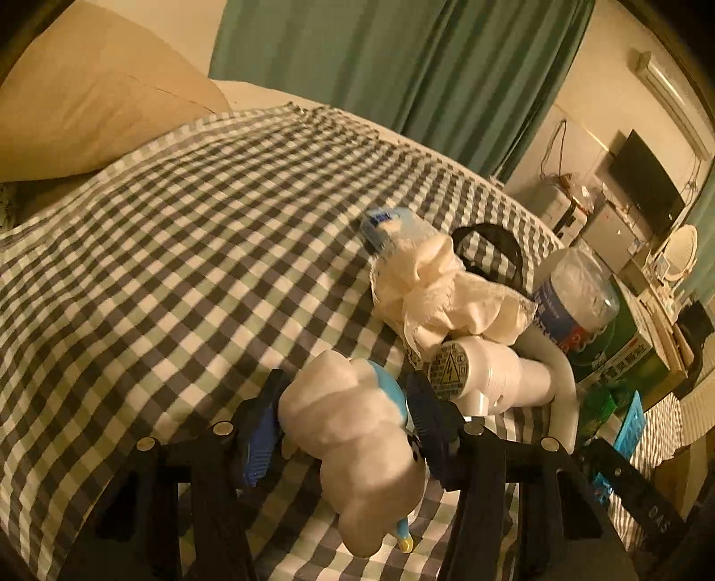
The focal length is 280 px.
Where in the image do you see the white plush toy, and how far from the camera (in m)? (352, 451), 0.073 meters
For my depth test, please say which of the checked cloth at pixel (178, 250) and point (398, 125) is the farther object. point (398, 125)
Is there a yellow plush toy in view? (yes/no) no
